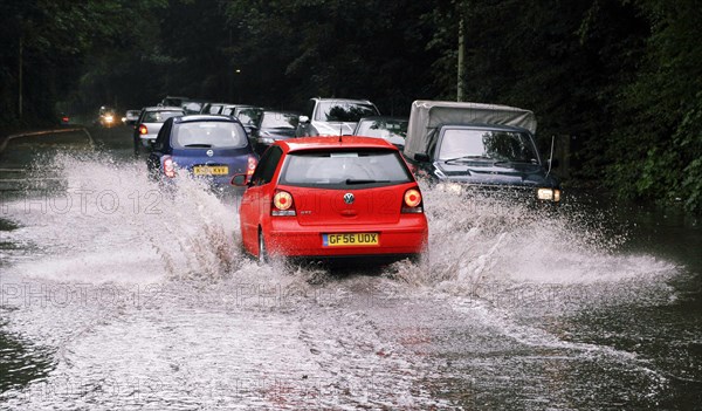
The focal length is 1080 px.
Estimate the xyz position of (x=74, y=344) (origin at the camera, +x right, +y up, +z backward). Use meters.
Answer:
(-2.06, -1.04, -8.05)

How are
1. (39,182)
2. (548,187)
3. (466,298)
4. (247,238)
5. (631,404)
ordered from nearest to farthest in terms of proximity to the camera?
(631,404)
(466,298)
(247,238)
(548,187)
(39,182)

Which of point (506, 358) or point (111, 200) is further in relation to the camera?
point (111, 200)

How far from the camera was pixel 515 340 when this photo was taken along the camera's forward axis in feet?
27.0

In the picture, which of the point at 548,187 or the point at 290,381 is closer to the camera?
the point at 290,381

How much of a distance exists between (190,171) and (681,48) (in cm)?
886

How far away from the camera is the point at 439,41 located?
31.8 m

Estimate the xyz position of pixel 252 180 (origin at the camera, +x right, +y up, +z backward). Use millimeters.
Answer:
(-1152, 286, -12617)

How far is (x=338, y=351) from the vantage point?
7.73 metres

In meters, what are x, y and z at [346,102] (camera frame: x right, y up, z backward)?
(-0.11, 2.83, -29.73)

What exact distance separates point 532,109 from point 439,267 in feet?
53.2

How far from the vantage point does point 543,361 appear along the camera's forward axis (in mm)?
7516

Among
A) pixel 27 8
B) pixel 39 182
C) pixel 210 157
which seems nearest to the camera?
pixel 210 157

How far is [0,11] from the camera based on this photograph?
136 feet

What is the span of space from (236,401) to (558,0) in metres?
19.4

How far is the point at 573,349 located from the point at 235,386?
2592 millimetres

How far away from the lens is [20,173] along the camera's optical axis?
90.8 feet

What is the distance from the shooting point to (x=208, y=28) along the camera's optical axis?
74938 millimetres

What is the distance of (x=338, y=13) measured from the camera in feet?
137

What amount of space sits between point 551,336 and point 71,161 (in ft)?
93.2

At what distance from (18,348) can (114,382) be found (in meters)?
1.44

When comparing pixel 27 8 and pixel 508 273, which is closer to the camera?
pixel 508 273

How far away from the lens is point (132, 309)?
941 centimetres
